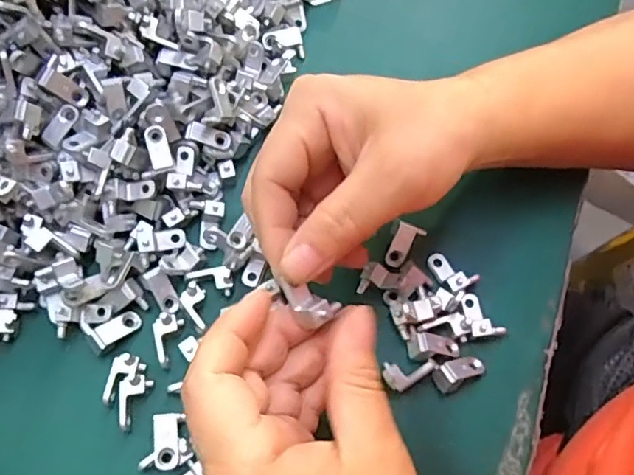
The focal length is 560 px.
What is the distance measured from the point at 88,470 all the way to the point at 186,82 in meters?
0.189

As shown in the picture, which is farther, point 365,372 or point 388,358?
point 388,358

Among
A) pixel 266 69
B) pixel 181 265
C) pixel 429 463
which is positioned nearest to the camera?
pixel 429 463

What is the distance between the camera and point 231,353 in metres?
0.187

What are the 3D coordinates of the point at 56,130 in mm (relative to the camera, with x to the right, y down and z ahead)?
(-127, -52, 274)

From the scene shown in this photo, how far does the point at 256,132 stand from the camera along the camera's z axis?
306mm

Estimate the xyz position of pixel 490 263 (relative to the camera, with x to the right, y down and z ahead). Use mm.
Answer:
(88, 13, 287)

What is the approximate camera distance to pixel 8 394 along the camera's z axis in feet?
0.847

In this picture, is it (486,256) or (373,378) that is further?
(486,256)

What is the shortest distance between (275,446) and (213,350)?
0.118 ft

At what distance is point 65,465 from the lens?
25.0 cm

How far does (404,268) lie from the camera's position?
0.281 m

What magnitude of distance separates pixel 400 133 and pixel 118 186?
0.144 metres

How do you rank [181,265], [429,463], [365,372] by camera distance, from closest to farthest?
[365,372] → [429,463] → [181,265]

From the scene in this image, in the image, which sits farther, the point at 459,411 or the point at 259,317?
the point at 459,411

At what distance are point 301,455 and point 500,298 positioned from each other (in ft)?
0.487

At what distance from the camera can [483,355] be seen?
27.0 cm

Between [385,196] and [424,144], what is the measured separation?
0.026m

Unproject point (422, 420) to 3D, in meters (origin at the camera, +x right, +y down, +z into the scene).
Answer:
(0.048, 0.083, 0.255)

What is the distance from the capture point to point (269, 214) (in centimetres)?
21.8

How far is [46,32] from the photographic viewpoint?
27.0cm

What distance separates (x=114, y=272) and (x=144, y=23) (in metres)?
0.126

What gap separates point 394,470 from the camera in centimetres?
18.1
